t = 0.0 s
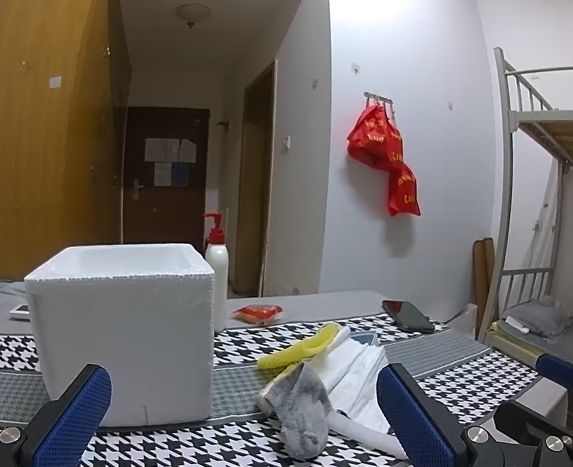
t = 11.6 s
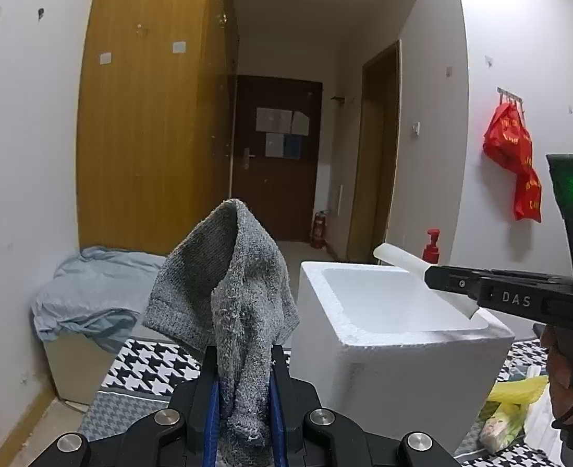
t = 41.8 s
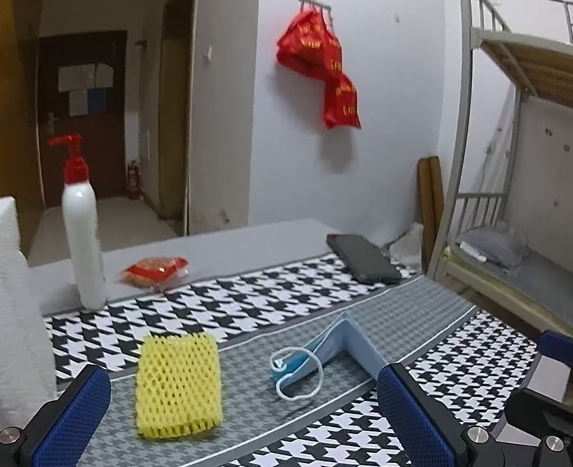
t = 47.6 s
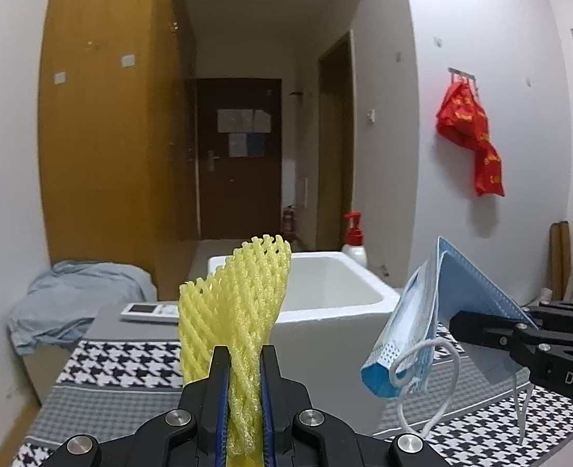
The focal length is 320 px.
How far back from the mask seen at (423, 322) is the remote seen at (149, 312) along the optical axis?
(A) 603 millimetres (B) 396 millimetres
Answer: (B)
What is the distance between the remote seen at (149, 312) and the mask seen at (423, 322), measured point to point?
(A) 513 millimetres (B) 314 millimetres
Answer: (A)
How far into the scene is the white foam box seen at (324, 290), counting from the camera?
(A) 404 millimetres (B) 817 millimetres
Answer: (A)
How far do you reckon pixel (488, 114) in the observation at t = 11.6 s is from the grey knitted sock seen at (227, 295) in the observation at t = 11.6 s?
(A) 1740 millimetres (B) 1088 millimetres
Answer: (A)
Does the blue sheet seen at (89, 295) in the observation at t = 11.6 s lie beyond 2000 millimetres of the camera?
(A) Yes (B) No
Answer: (B)
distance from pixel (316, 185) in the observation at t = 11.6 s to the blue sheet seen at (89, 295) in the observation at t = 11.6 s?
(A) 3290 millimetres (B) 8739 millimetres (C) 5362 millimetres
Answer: (A)
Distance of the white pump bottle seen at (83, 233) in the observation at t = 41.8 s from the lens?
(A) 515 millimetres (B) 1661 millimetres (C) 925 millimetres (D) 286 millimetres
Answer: (D)
